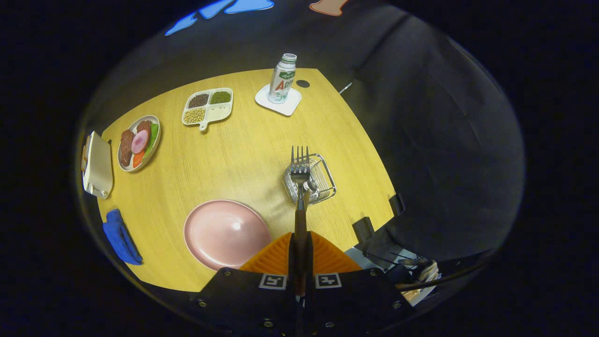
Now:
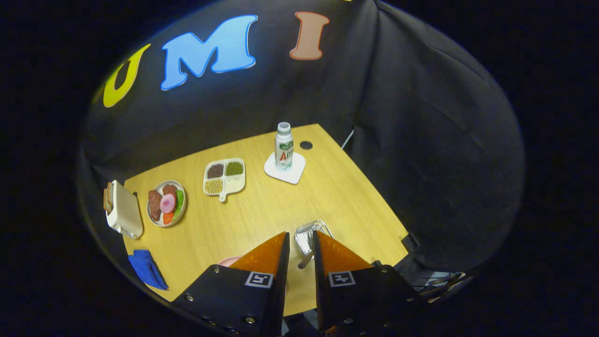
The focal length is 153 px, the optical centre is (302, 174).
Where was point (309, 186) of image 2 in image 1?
[302, 121]
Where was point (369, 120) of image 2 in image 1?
[372, 77]
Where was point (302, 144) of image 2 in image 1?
[299, 82]
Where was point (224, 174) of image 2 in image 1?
[209, 102]
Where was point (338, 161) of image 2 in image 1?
[335, 104]
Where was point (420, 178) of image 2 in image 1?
[411, 142]
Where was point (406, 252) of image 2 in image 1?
[392, 214]
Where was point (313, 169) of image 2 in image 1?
[308, 105]
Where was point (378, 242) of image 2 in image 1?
[368, 196]
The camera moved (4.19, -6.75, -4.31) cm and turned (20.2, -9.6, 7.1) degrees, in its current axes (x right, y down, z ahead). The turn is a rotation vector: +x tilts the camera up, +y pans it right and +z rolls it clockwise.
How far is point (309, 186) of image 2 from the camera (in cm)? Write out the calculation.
In image 1: (302, 121)
Lens distortion: too large to triangulate
Estimated depth ≈ 52.5 cm
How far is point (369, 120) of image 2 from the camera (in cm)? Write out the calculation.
In image 1: (372, 77)
Lens distortion: too large to triangulate
Estimated depth ≈ 73.3 cm
